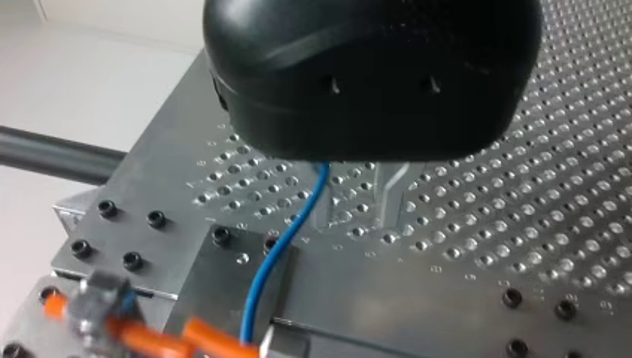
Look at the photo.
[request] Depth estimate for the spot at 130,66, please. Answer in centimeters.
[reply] 150.9
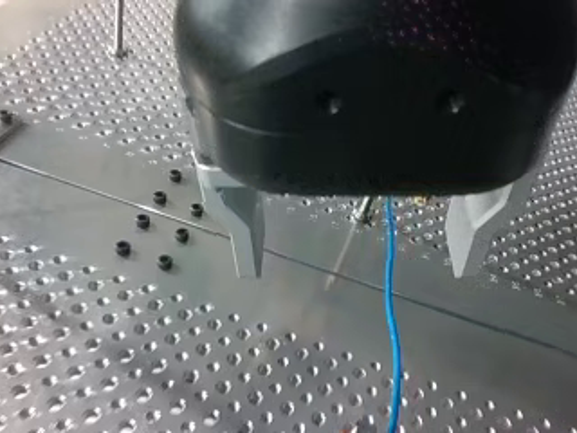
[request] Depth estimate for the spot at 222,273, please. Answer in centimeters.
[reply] 39.1
